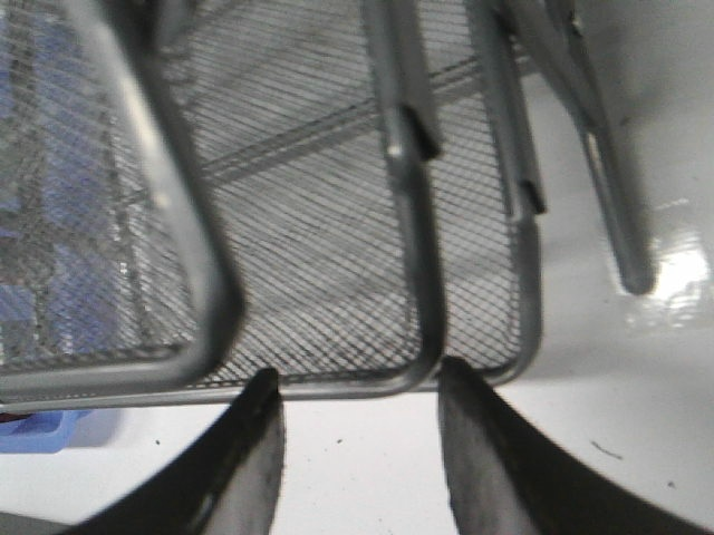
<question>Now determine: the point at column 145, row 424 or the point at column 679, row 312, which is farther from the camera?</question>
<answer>the point at column 145, row 424</answer>
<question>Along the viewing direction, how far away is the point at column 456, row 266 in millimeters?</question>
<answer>231 millimeters</answer>
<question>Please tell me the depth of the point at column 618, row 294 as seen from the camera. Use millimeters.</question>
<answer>195 millimeters</answer>
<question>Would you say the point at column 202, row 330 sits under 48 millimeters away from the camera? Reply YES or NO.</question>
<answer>NO</answer>
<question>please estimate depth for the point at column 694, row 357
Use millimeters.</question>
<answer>181 millimeters</answer>
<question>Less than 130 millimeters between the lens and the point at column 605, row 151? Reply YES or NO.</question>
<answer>NO</answer>
